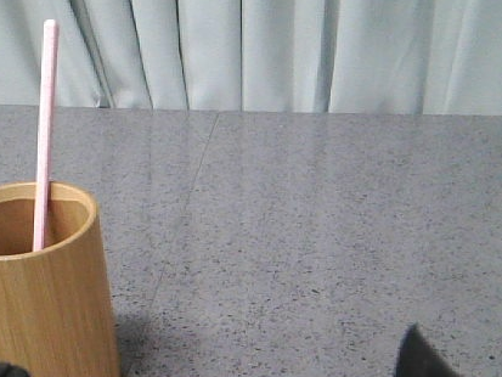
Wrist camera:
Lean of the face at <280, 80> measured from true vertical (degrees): 2
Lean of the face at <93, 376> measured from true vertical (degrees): 0
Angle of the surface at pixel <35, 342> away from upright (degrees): 1
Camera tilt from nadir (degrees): 61
